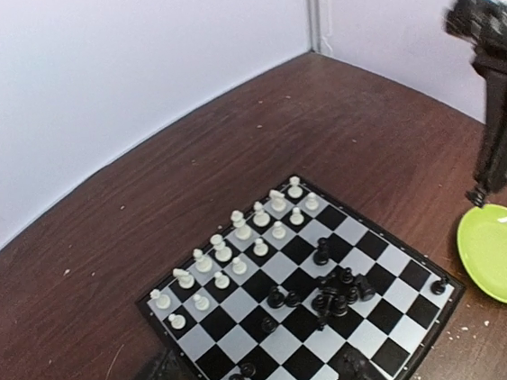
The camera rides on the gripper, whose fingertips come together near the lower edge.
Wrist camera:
Prompt: What's the lateral misalignment of the black-and-white checked board at (394, 327) relative to the jaws? Roughly is fine. Write numbers in words.
Response: six inches right

Prompt: Left or right of the claw is the plate at (496, 239)?
Response: right

Prompt: If the gripper moves 6.1 inches in the direction it points, is it still short of the plate at (496, 239), or not?
Response: yes

Prompt: Check whether the end effector's approach axis comes within 2 inches of the black pawn at (322, 253).
Response: no

